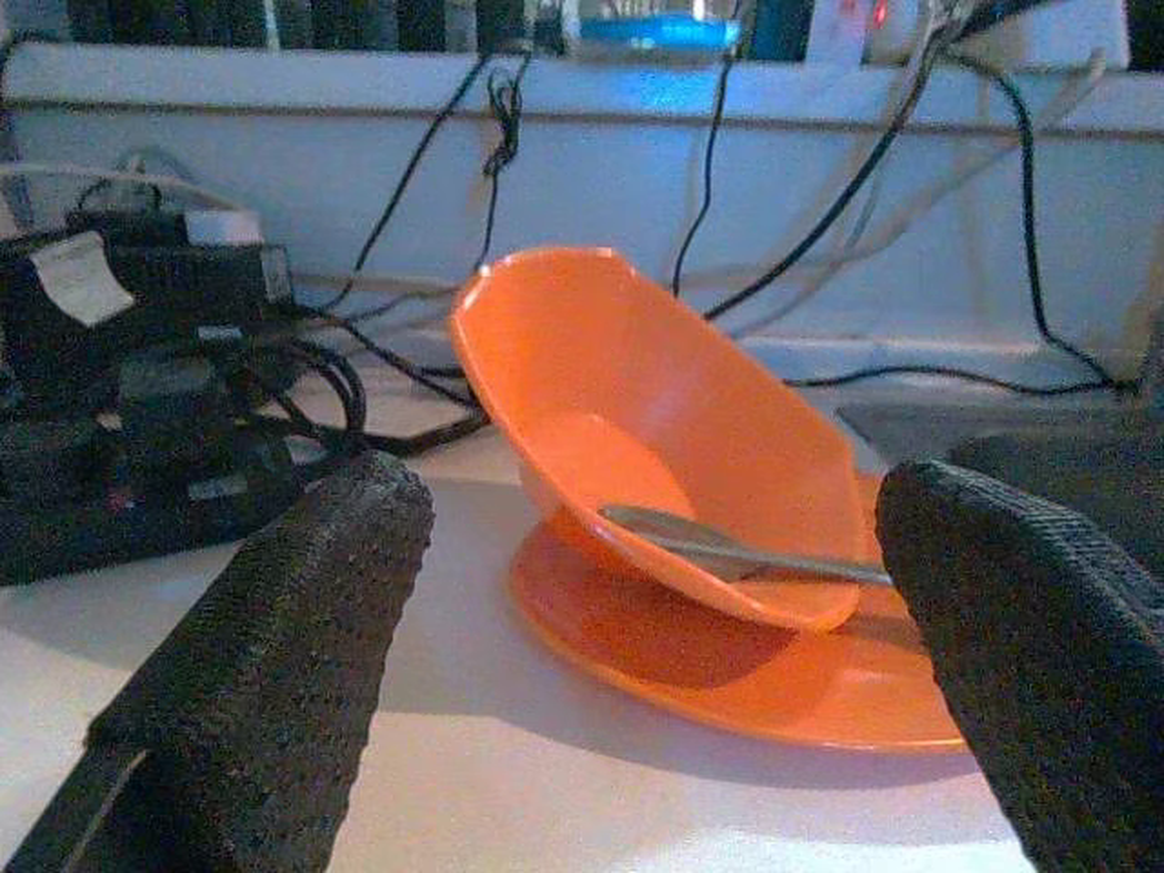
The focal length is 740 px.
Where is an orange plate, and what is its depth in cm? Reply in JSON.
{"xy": [624, 404], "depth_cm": 35.5}
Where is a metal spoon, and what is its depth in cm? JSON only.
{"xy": [701, 544], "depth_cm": 29.5}
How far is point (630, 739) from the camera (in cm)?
22.8
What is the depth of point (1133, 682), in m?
0.059
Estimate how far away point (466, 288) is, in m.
0.274
